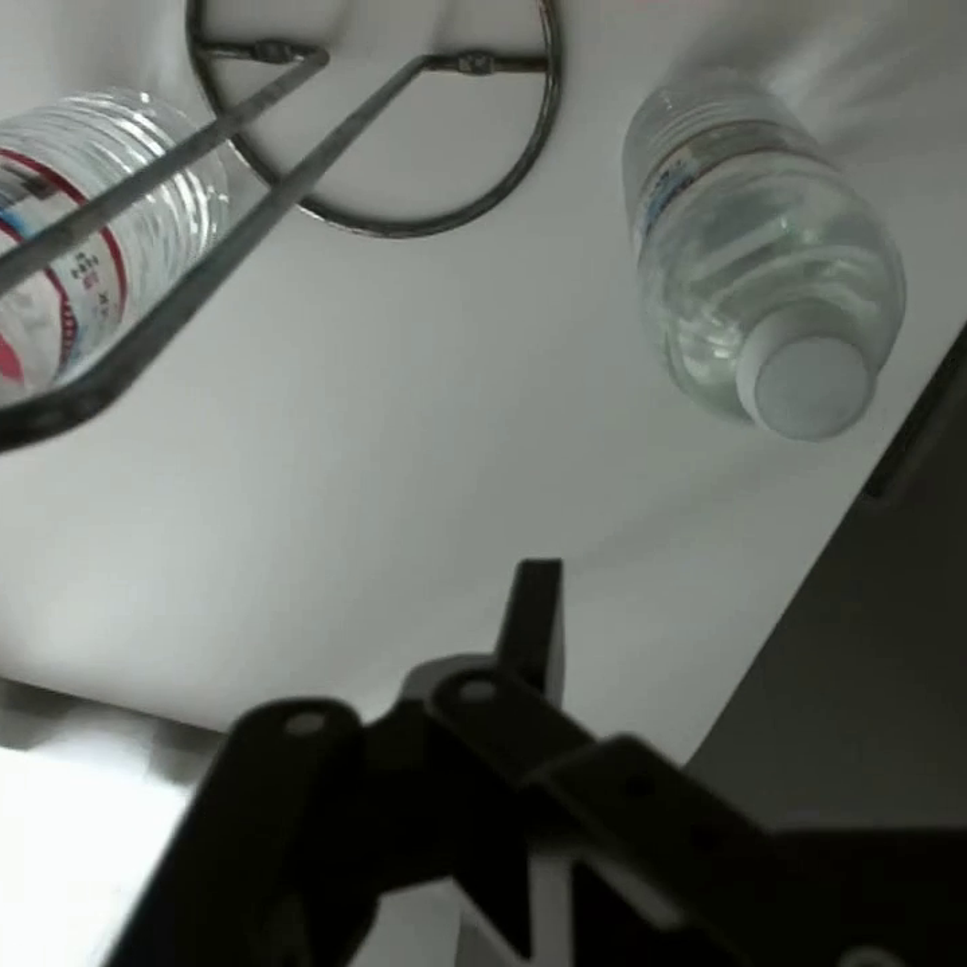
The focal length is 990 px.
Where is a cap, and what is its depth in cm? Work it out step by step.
Pixel: (802, 378)
Edges: (761, 321), (842, 430)
Apparent span = sqrt((842 - 761)^2 + (430 - 321)^2) = 136 px
Actual span ≈ 2.8 cm
Depth = focal length * actual span / apparent span = 990 * 2.8 / 136 = 20.4 cm
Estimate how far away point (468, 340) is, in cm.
40.6
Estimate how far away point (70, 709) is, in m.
0.513
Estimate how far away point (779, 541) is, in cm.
46.2
